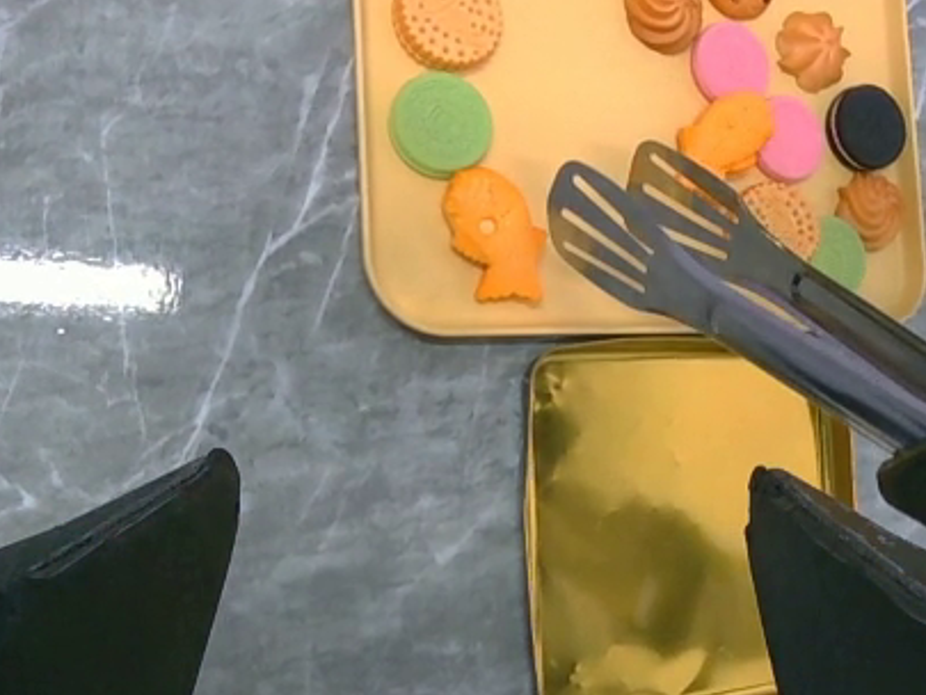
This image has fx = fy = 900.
To get the yellow tray at 652,433 over to the green disc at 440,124, would it have to go right or left in the image?
A: left
B: right
Answer: A
Measured from the yellow tray at 652,433, is the orange fish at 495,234 up or down in the camera frame?
A: down
B: up
Answer: B
quick one: in the image, would the yellow tray at 652,433 go down or up to get to the green disc?
A: up
B: down
Answer: A
To bring the orange fish to the yellow tray at 652,433, should the robot move it toward the left or the right side of the image?
A: right
B: left
Answer: A
Imagine someone sliding the orange cookie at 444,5 over to the yellow tray at 652,433. Right or left, in the image?
A: right
B: left
Answer: A
With respect to the orange cookie, does the green disc appear down or up in the frame?
A: up
B: down
Answer: B
